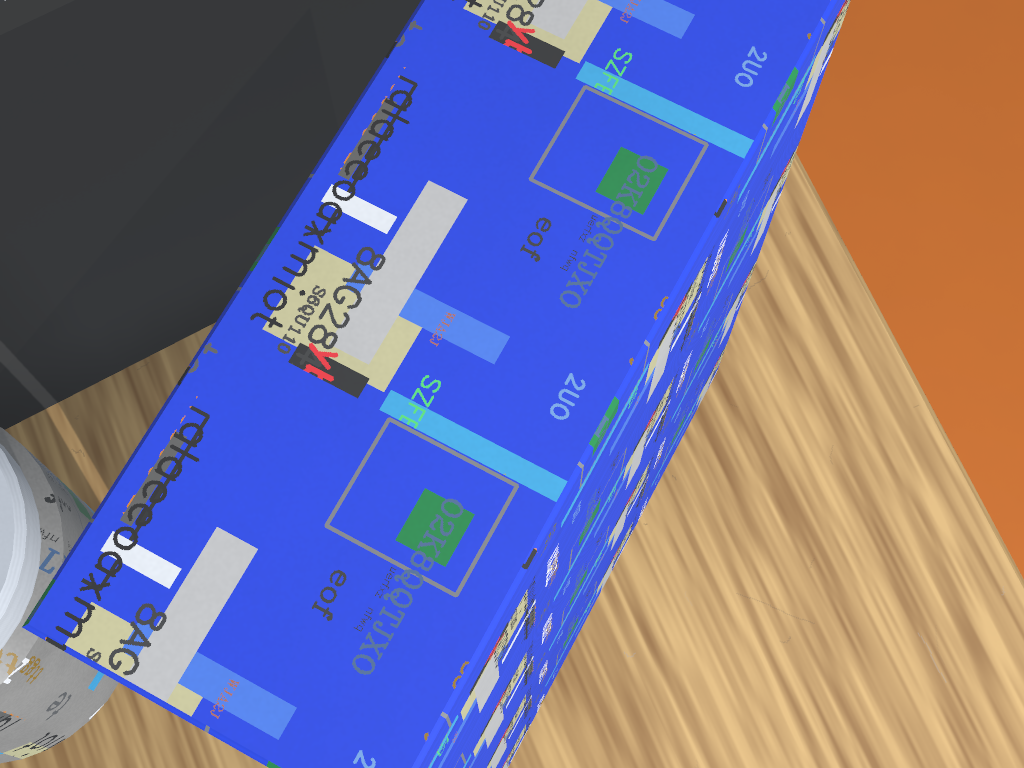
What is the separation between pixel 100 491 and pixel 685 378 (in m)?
0.191

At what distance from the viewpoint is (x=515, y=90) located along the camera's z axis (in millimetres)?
241

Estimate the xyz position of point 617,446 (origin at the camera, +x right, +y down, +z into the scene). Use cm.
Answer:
(1.7, 1.0, 26.1)

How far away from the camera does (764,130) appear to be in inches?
9.44

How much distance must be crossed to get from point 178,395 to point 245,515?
2.0 cm

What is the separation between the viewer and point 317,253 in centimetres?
23.3

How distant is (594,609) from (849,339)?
0.109 m

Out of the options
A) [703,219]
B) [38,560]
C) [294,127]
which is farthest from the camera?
[294,127]

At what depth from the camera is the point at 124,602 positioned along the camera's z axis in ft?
0.713

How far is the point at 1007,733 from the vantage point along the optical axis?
1.401ft

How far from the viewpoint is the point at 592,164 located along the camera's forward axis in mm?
237

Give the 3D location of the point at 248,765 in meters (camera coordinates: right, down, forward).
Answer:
(-0.070, 0.102, 0.426)

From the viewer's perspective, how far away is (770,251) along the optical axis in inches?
18.55

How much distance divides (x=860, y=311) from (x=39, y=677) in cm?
24.8

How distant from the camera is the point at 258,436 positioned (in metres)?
0.225

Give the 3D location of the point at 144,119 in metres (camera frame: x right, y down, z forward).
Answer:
(-0.081, -0.059, 0.353)

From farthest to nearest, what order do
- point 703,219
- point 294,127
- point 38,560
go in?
point 294,127 > point 38,560 > point 703,219

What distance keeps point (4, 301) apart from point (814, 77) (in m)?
0.213

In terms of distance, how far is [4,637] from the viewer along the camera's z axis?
34.6 centimetres

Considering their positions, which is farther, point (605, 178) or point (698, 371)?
point (698, 371)

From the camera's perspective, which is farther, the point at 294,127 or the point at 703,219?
the point at 294,127

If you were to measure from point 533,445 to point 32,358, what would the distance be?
241 mm

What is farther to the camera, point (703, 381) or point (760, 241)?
point (703, 381)
